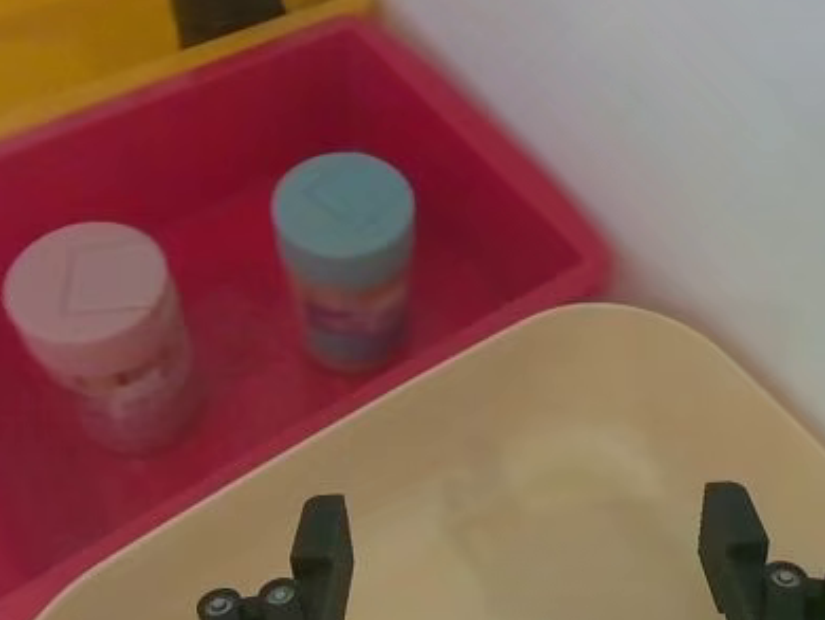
The span of the blue-lidded canister from edge to edge is 4.3 centimeters.
